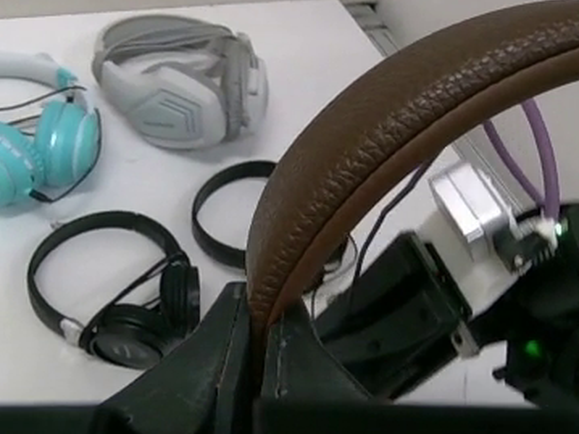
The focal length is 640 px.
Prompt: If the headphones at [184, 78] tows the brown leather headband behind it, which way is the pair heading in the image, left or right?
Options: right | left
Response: left

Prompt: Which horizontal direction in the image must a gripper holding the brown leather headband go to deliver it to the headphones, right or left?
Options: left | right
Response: left

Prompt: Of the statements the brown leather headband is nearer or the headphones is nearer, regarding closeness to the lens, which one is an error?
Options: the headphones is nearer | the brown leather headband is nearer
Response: the headphones is nearer

